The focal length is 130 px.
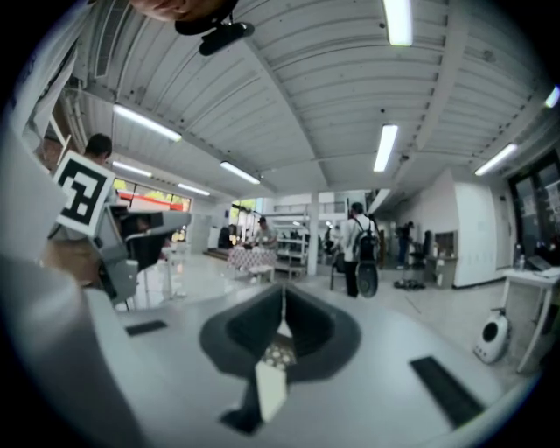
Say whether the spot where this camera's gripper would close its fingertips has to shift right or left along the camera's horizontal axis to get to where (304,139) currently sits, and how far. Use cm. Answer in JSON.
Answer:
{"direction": "right", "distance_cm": 38.6}

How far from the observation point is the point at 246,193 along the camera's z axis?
5544 mm

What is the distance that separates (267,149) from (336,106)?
5.377 feet

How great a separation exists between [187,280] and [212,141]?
308.1cm

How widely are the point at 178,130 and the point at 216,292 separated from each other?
10.525 ft

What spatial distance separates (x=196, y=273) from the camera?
9.629 feet

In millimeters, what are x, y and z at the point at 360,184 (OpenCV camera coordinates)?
(2428, -1086, 3660)

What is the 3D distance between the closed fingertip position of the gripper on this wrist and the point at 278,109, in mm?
2317

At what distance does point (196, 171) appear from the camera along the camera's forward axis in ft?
11.731

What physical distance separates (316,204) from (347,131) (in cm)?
252.6

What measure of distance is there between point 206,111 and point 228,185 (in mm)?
3241

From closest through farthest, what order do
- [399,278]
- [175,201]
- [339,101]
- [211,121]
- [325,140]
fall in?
[339,101], [211,121], [325,140], [399,278], [175,201]

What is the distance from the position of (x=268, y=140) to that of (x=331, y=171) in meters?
1.946

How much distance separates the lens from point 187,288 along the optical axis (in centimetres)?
201.3

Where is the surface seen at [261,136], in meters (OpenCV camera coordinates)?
(-0.415, -1.605, 2.274)

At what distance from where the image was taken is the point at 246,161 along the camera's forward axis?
3.205 m

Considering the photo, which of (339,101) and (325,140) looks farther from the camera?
(325,140)

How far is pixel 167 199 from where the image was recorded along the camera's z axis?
4916mm

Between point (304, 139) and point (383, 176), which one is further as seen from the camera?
point (383, 176)

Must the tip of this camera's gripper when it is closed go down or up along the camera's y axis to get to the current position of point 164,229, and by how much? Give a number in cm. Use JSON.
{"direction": "up", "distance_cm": 3.9}

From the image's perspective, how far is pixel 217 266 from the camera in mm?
3899

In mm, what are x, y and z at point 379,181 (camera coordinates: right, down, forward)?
(2939, -1144, 3395)

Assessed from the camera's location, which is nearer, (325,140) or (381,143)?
(381,143)

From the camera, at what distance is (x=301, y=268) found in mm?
3296

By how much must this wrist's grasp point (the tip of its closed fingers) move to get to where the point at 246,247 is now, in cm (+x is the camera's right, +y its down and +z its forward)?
(-82.3, 58.8, 279.5)

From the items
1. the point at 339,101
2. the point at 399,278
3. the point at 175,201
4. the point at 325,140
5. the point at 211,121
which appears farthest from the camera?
the point at 175,201

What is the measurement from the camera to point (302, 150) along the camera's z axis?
2627 millimetres
